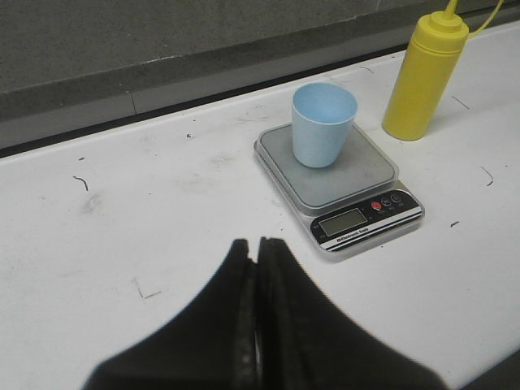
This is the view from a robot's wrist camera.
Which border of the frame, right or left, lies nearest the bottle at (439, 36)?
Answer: right
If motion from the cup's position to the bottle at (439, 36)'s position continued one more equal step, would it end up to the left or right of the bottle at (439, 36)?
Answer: right
